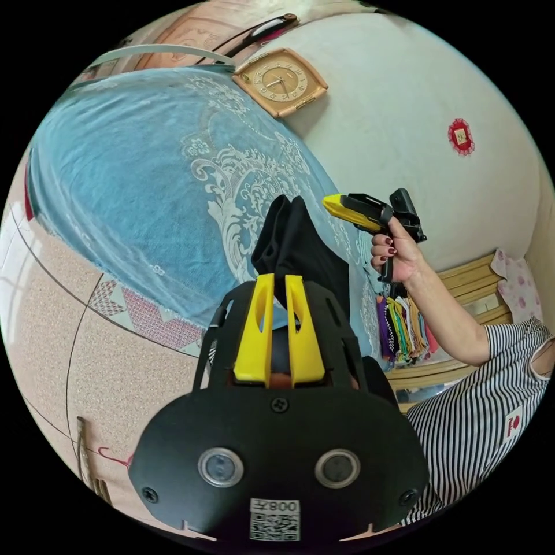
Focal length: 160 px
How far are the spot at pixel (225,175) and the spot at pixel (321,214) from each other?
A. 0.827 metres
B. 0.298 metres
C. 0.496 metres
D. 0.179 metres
C.
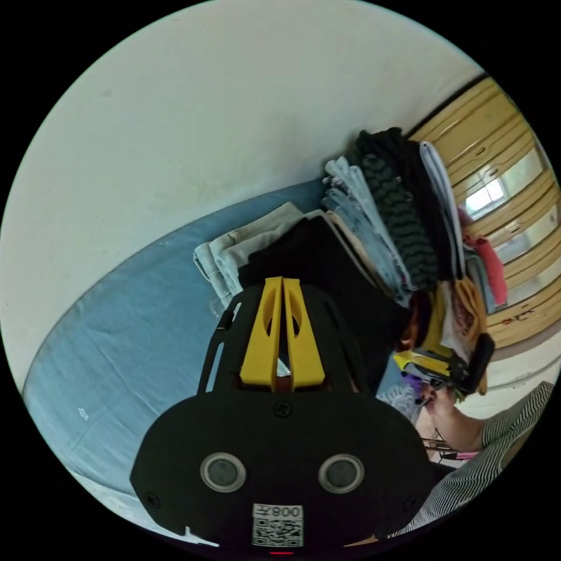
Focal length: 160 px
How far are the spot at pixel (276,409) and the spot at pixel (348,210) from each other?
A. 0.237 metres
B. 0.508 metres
B.
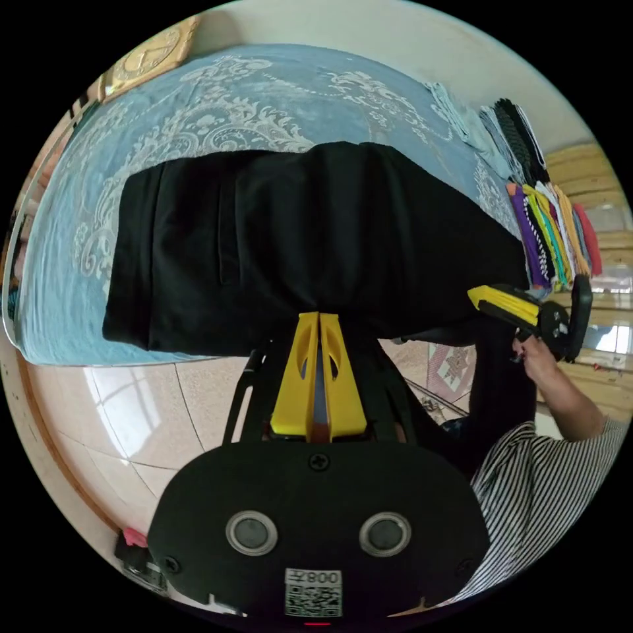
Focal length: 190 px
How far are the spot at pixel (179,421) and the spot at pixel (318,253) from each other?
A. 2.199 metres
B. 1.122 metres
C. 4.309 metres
B.
